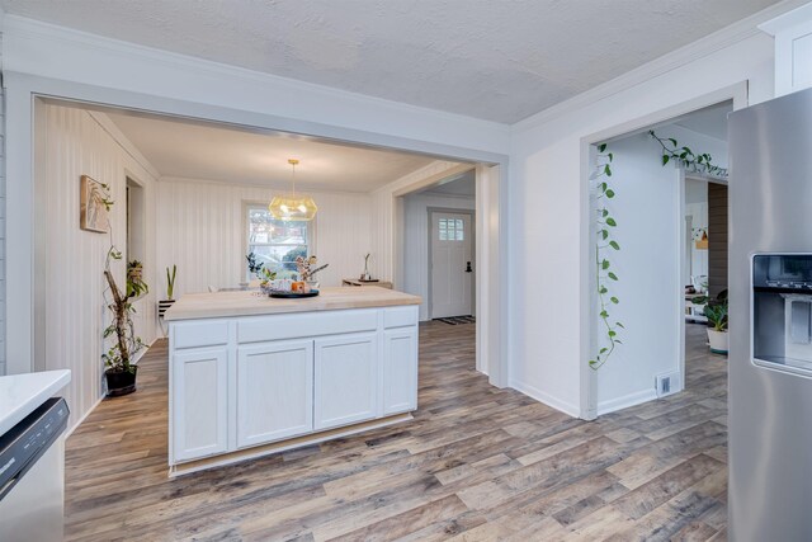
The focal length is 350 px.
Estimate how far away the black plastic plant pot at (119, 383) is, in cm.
311.9
